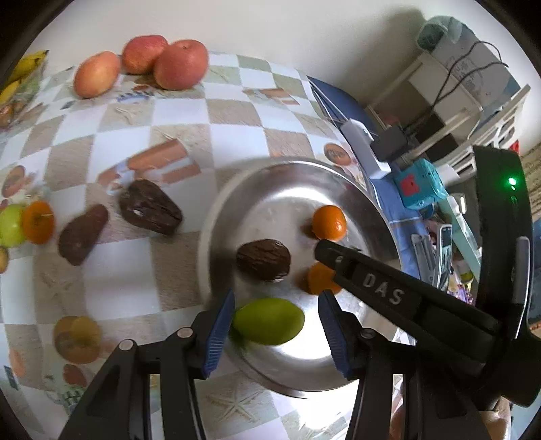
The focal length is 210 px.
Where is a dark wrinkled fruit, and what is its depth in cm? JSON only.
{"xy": [263, 259], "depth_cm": 15.6}
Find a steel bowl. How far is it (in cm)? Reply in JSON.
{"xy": [358, 189], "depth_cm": 22.9}
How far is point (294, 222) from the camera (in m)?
0.210
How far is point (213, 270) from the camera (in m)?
0.140
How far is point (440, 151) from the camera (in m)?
0.340
